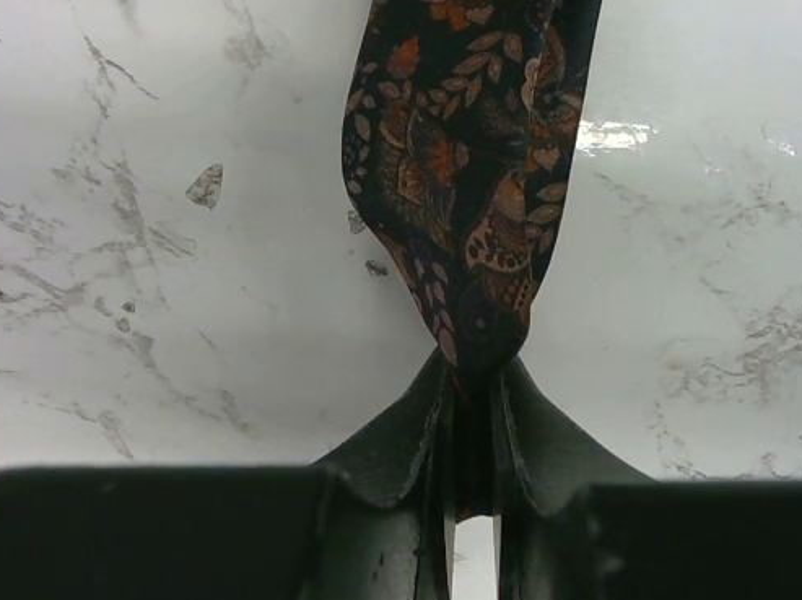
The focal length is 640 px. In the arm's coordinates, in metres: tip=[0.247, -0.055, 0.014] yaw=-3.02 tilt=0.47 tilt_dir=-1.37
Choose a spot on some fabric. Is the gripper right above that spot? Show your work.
Fabric: at (469, 82)
Where the gripper would land: (474, 355)
Error right in the image: about 0.001 m
Error up in the image: about 0.063 m
Image right, in the arm's axes = (cos(yaw), sin(yaw)) = (cos(-3.02), sin(-3.02)) = (-0.993, -0.121)
Image up, in the arm's axes = (-sin(yaw), cos(yaw)) = (0.121, -0.993)
Move = error right * image right + error up * image up = 0.001 * (-0.993, -0.121) + 0.063 * (0.121, -0.993) = (0.007, -0.063) m
Target = tip + move = (0.247, -0.055) + (0.007, -0.063) = (0.254, -0.118) m
Length of the move = sqrt(0.007^2 + (-0.063)^2) = 0.063 m
Lined up (within 0.02 m)? 0.063 >= 0.02, so no
